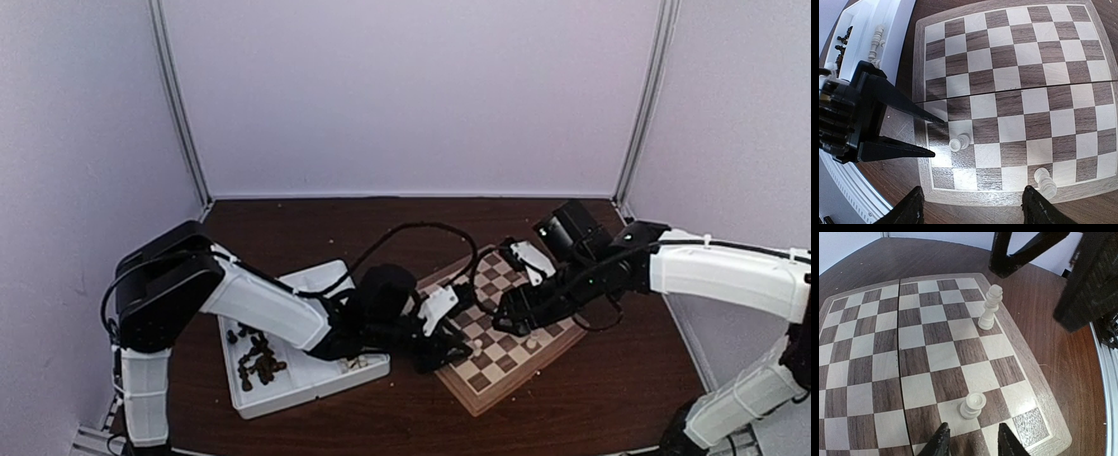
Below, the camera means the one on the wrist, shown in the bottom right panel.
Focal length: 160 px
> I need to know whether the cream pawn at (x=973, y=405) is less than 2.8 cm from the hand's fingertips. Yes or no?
Yes.
